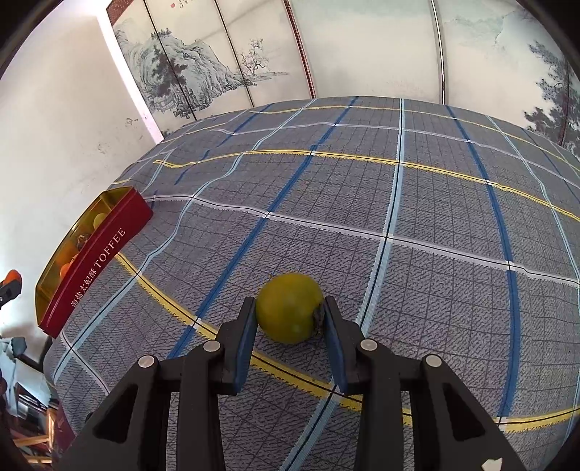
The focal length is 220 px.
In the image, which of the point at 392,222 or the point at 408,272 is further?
the point at 392,222

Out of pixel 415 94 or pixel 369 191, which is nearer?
pixel 369 191

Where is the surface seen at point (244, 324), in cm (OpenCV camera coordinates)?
(-1.9, 3.3, 8.9)

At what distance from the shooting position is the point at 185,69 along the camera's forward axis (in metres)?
0.942

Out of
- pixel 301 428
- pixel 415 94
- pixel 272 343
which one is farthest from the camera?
pixel 415 94

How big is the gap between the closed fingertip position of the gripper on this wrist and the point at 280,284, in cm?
2.8

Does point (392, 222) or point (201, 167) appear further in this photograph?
point (201, 167)

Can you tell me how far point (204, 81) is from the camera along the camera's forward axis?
99.5 cm

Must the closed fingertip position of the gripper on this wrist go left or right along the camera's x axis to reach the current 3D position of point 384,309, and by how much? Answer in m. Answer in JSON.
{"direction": "right", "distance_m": 0.054}

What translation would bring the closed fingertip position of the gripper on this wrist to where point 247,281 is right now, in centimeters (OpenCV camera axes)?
(-3.0, -1.1, 2.7)

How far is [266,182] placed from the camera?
235mm

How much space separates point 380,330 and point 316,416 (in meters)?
0.059

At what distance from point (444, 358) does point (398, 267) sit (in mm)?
66

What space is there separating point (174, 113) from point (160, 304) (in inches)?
66.08

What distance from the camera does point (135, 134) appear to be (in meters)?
1.348

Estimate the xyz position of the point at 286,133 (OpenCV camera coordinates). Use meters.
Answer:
(-0.004, -0.179, 0.323)

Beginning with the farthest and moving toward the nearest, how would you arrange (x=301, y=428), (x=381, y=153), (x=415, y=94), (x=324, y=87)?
(x=324, y=87) → (x=415, y=94) → (x=381, y=153) → (x=301, y=428)

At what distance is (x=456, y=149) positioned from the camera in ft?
0.671

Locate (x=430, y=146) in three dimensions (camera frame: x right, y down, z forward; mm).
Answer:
(177, -124, 217)

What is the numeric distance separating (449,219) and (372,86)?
28.68 inches

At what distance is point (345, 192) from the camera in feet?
0.633

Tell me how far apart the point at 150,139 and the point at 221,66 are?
102.4 centimetres

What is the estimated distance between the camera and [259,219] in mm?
197

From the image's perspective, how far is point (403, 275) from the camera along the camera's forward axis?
128 millimetres

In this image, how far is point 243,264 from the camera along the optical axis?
16.7cm

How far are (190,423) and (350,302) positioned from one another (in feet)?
0.356

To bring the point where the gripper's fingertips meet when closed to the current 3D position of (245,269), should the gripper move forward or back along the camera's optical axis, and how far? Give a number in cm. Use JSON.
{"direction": "forward", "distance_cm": 3.5}
